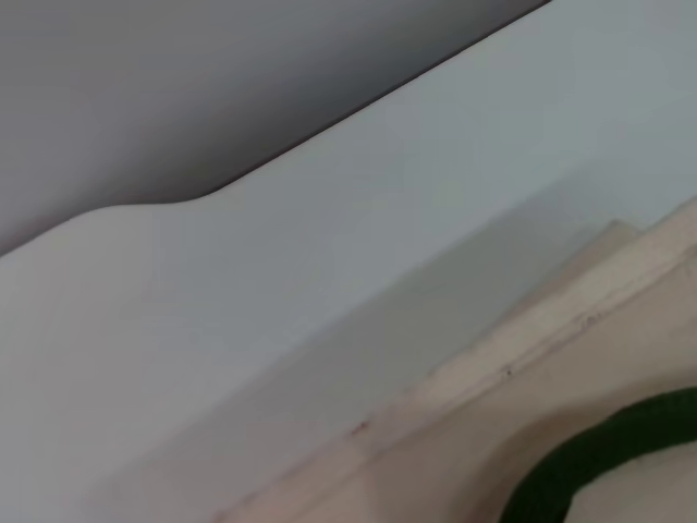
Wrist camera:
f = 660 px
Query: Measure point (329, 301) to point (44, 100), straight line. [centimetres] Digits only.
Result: 13.1
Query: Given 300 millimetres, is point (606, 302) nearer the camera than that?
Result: yes
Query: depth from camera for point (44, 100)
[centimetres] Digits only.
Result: 24.0
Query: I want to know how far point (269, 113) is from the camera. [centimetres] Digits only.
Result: 31.5
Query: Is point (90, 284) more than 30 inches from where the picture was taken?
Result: no
